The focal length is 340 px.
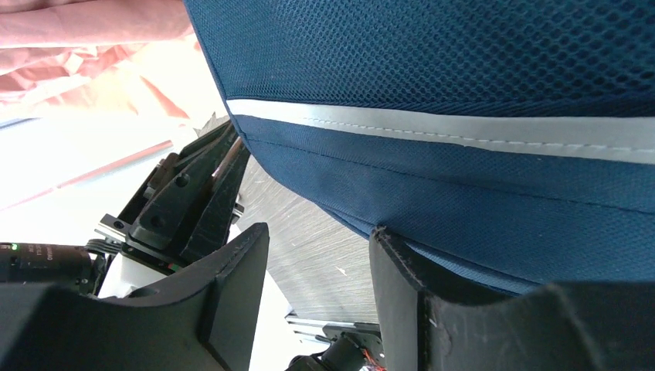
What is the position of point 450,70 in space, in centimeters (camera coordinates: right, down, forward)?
(3.1, -2.9, 8.2)

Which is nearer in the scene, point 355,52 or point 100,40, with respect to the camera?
point 355,52

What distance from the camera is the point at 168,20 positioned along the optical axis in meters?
0.28

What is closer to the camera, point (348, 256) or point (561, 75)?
point (561, 75)

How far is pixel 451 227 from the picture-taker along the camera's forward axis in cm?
11.4

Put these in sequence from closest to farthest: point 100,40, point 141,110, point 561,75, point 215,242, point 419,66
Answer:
point 561,75, point 419,66, point 215,242, point 100,40, point 141,110

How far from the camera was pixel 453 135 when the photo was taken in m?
0.09

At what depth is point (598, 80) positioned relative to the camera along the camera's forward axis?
0.205 ft

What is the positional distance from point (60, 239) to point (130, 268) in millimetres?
651

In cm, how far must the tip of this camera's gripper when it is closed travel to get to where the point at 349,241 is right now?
32.2

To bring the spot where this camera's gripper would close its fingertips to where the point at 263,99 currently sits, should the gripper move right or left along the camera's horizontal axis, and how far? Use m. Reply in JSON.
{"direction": "left", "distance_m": 0.025}

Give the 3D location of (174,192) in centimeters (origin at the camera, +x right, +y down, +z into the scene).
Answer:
(-9.6, 0.2, 21.3)

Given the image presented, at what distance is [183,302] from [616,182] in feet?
0.30

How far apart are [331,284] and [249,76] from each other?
47.7 centimetres

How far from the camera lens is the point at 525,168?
0.264 feet

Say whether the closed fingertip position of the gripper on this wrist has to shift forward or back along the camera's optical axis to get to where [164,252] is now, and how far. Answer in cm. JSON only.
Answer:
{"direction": "forward", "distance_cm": 5.6}

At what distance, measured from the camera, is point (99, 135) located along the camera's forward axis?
73.5 centimetres

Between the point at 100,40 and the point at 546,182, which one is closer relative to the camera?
the point at 546,182

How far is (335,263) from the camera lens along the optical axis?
1.716ft

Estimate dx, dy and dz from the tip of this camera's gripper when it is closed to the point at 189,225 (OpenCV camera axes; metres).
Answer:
(-0.084, 0.005, 0.068)

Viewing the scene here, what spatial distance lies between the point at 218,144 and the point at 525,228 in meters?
0.20

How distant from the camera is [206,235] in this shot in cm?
21.9

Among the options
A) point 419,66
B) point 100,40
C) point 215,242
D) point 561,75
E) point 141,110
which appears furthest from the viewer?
point 141,110

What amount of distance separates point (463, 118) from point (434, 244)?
0.185ft

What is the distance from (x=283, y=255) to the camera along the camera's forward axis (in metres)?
0.67

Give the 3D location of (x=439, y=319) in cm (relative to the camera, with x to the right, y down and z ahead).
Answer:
(2.1, 2.4, 6.1)

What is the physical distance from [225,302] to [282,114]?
0.09 m
